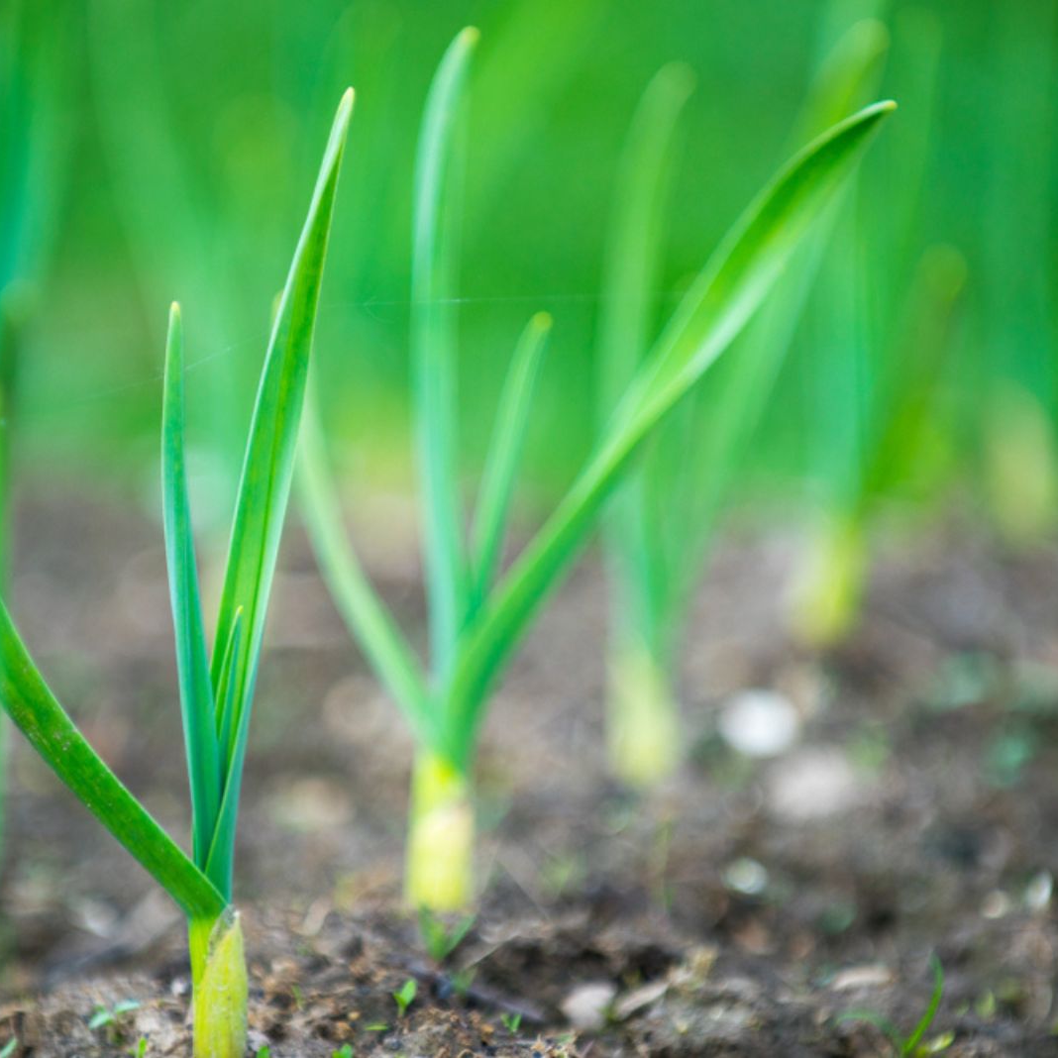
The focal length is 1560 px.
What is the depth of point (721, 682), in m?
0.455
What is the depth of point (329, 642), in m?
0.513
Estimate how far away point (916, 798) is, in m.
0.404
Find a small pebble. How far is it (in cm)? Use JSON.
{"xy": [813, 786], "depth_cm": 41.2}
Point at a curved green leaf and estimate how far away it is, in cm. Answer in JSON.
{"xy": [663, 388], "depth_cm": 29.8}
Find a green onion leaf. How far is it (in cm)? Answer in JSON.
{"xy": [267, 488], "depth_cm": 26.7}
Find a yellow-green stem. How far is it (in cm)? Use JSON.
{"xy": [439, 835], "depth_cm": 33.3}
